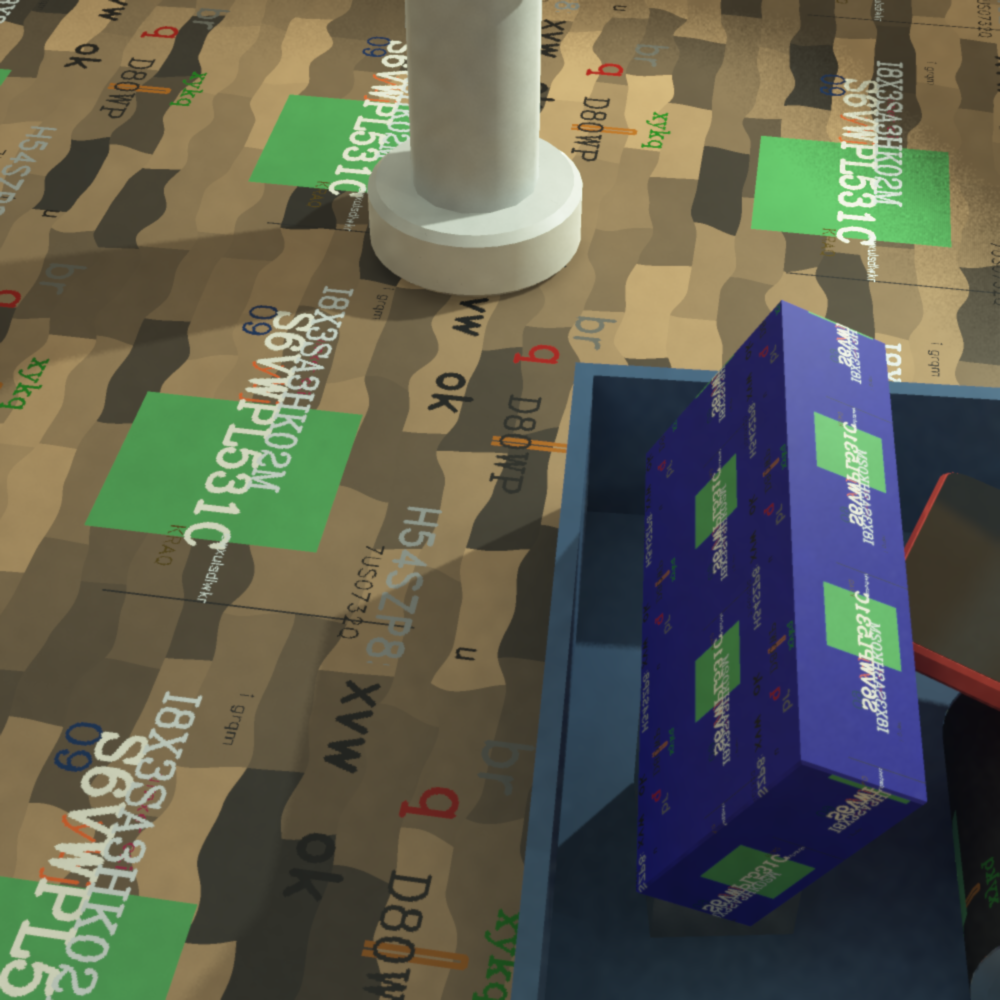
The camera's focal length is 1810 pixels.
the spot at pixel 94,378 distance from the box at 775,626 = 40.6 cm
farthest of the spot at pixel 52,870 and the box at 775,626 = the spot at pixel 52,870
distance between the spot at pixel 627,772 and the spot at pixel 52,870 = 20.2 cm
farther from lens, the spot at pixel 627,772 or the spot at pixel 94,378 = the spot at pixel 94,378
